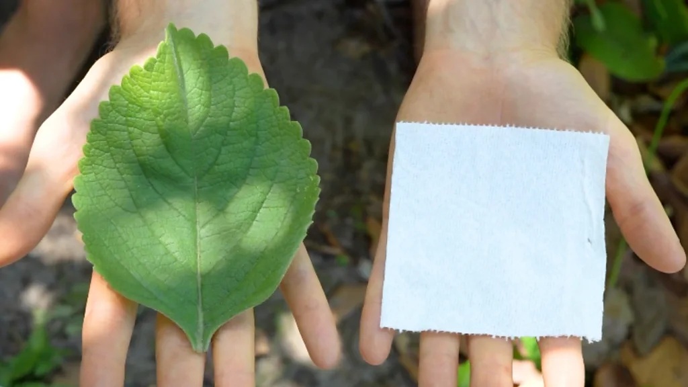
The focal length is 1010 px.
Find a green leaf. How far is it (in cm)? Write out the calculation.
Position in the image: (194, 187)
Edge pixels: (189, 30), (199, 350)
Size in the image = √((199 − 189)² + (350 − 30)²) = 320 px
Actual size ≈ 15.2 cm
Depth = focal length × actual size / size in the image = 1010 × 15.2 / 320 = 48.0 cm
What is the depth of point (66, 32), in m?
0.66
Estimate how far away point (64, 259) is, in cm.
63.4
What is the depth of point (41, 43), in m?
0.66
